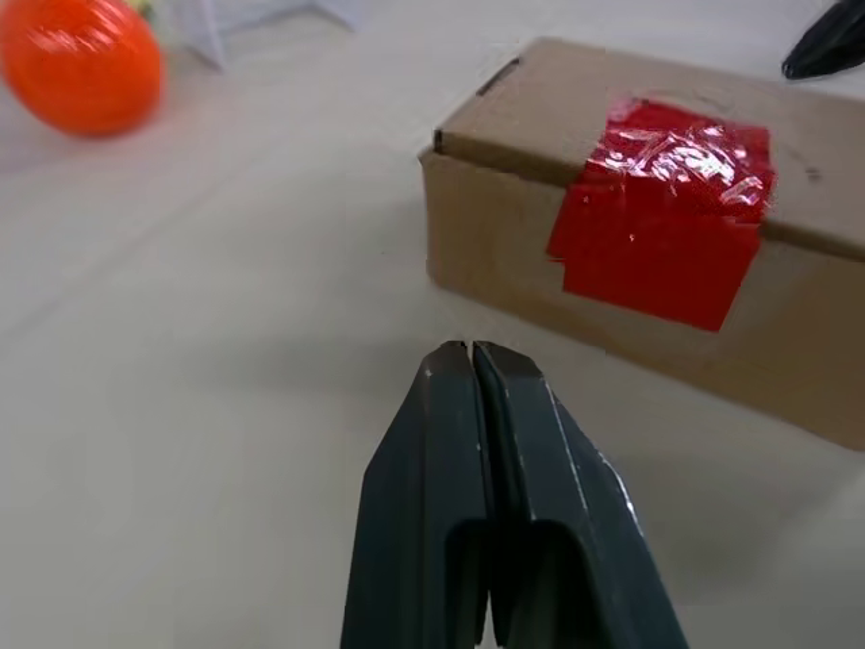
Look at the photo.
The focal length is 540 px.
* **the tape width estimate (mm):** 47
* **range to the tape (mm):** 133
